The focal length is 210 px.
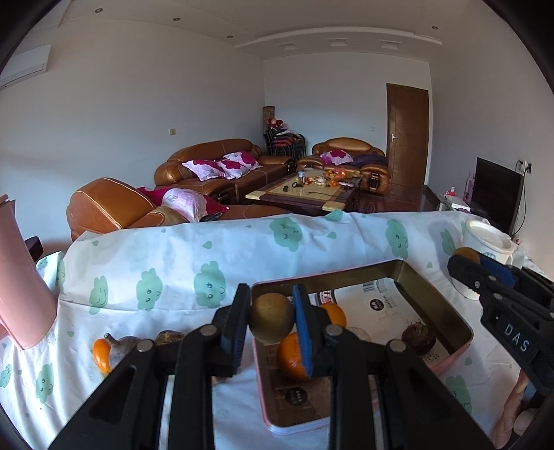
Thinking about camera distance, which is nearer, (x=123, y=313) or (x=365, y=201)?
(x=123, y=313)

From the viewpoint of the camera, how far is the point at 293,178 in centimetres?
212.3

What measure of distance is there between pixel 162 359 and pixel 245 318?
0.045 m

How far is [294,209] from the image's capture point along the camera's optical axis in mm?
1556

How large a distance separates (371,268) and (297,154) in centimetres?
407.2

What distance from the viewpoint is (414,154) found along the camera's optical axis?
328.1 centimetres

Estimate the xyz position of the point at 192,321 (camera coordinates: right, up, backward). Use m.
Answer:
(-0.092, -0.100, -0.223)

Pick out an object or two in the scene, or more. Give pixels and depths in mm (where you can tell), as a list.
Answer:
- pink kettle [21,287]
- shallow metal tray [435,301]: 178 mm
- dark brown round fruit [418,338]: 154 mm
- brown-green round fruit [272,317]: 101 mm
- lidded white cartoon mug [485,249]

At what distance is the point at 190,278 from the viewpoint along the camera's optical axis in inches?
10.56

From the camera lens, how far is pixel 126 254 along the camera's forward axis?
0.271 meters

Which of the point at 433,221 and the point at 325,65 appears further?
the point at 325,65

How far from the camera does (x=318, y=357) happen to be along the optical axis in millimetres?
69

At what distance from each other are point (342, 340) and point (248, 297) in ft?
0.185

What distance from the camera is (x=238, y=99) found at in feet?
10.929

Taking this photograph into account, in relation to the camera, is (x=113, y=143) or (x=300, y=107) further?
(x=300, y=107)

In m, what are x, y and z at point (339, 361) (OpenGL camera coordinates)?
(0.024, -0.043, -0.061)

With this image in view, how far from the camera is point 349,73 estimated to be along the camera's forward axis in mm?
3078

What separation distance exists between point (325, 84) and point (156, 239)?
456.2cm
